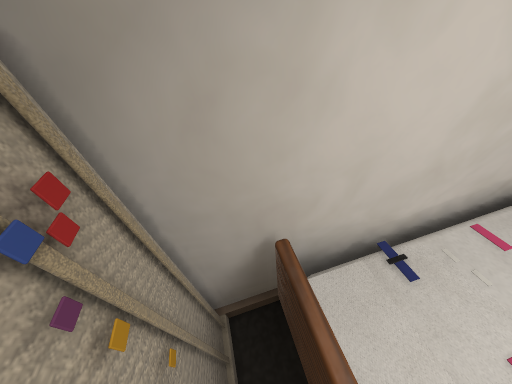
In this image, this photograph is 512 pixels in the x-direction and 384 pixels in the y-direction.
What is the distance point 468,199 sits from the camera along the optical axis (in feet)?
4.427

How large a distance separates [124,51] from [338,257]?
5.044 feet

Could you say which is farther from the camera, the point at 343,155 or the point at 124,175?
the point at 343,155

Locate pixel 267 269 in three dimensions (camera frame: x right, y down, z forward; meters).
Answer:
(0.073, 0.492, 1.186)

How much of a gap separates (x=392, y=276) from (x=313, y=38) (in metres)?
1.156

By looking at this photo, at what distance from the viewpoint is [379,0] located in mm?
439

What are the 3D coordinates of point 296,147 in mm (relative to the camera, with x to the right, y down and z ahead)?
(139, -153, 643)

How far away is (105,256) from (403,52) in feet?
3.061

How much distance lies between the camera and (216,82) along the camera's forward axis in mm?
455

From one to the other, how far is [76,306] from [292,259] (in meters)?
0.659

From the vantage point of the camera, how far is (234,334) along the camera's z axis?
1.347 meters

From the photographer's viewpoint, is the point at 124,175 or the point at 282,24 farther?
the point at 124,175

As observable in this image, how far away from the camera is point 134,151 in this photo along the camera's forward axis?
0.506m

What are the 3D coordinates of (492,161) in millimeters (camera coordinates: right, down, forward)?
(1374, -177, 1085)

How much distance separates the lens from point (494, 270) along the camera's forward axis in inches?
38.31

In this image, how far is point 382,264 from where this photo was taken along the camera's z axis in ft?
3.456

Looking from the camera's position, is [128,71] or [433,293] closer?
[128,71]

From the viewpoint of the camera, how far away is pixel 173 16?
0.364 m

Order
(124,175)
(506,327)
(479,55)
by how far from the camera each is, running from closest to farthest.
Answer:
(124,175)
(479,55)
(506,327)

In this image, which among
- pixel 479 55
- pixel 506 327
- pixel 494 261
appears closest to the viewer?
pixel 479 55

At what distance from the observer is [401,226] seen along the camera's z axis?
4.367 ft

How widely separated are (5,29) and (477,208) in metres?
2.568

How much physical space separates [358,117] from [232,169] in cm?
46.2
